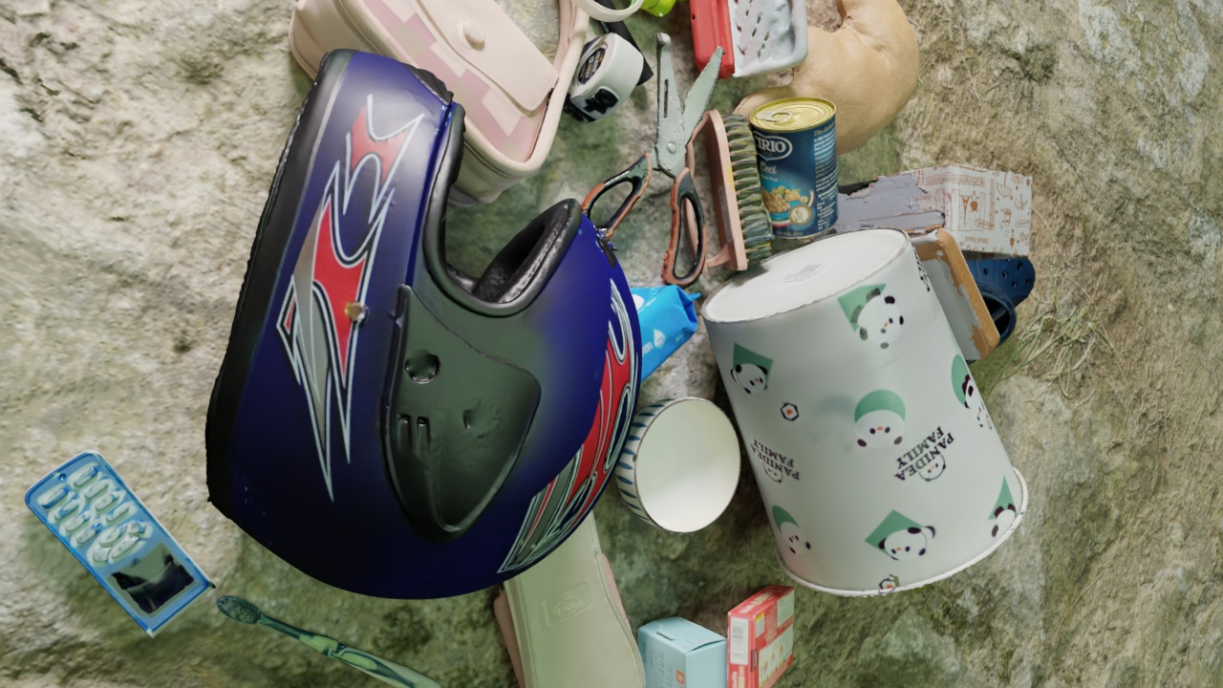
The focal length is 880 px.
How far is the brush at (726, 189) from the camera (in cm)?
79.6
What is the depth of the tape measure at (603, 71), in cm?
71.9
